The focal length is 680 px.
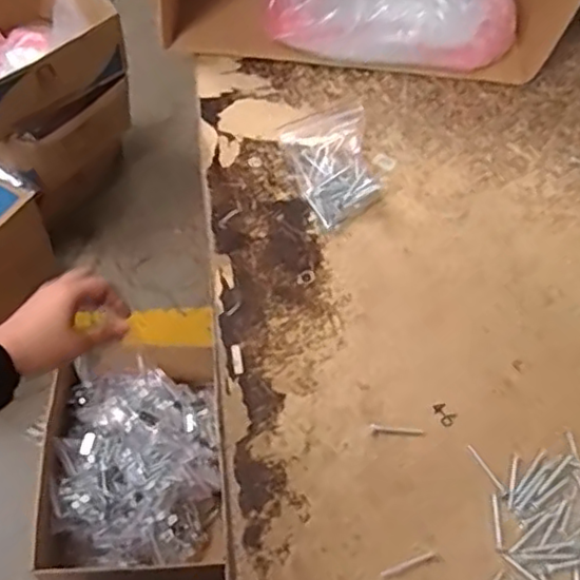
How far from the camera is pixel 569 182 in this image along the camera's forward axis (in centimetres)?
54.1

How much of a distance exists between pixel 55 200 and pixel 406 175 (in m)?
1.098

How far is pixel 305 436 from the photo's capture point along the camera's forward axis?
39.9 centimetres

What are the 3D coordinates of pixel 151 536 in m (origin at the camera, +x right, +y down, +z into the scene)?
(-0.194, 0.345, 0.945)

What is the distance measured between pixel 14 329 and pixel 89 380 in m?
0.515

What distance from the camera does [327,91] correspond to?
0.574 meters

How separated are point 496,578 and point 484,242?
23.1 cm

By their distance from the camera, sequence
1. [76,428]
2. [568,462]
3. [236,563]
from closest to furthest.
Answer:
[236,563] → [568,462] → [76,428]

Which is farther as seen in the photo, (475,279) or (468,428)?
(475,279)

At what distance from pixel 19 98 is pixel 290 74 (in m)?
0.770

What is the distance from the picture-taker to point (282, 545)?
363 millimetres

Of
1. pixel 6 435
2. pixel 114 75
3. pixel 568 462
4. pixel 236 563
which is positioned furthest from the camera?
pixel 114 75

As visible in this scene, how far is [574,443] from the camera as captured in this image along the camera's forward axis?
414 mm

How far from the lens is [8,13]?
132.6 centimetres

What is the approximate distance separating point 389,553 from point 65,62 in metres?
1.088

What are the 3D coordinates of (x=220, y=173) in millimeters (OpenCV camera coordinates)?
(-51, -86, 503)

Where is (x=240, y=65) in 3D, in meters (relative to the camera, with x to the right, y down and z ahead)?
(-0.041, -0.188, 0.571)

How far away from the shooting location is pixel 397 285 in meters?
0.466

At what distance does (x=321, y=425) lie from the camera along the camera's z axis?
0.404 metres

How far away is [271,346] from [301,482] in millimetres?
88

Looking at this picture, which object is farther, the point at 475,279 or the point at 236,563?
the point at 475,279

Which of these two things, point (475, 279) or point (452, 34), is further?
point (452, 34)

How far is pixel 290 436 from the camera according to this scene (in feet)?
1.305
